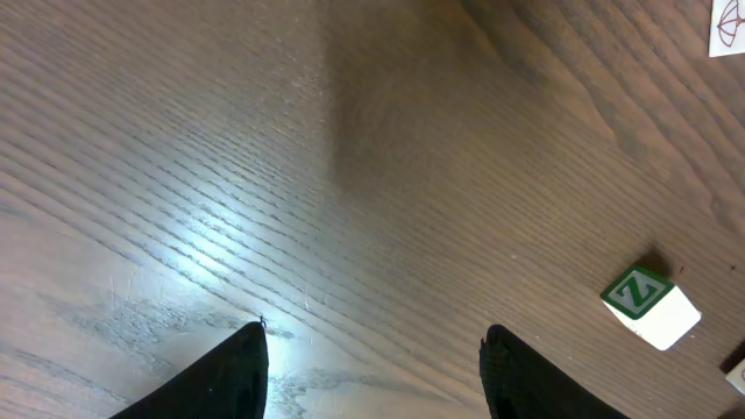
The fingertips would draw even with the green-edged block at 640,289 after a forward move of 0.10 metres.
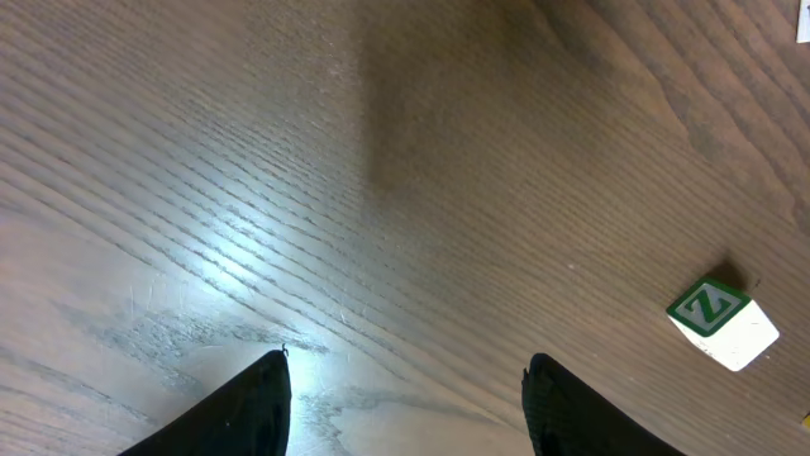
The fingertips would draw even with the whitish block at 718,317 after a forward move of 0.10 metres.
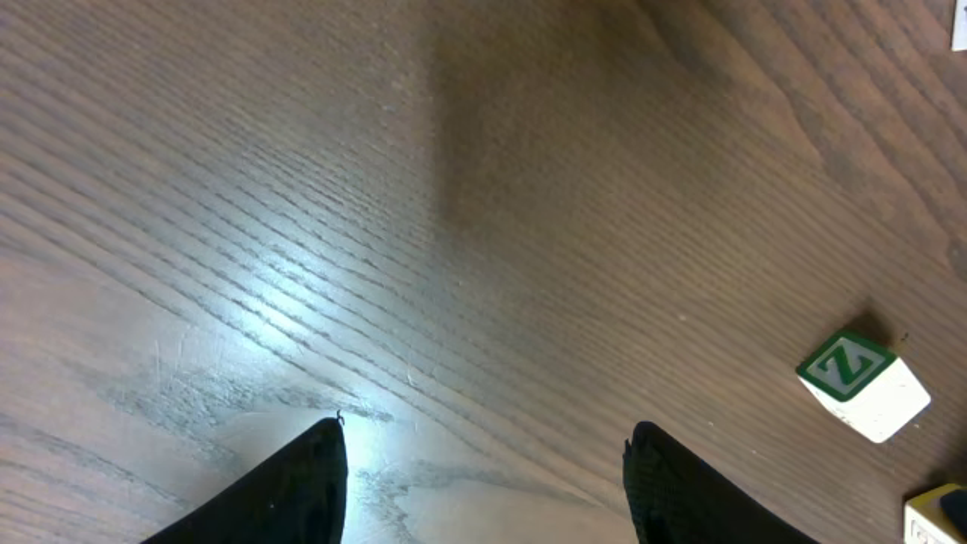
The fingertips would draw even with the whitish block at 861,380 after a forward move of 0.09 metres.
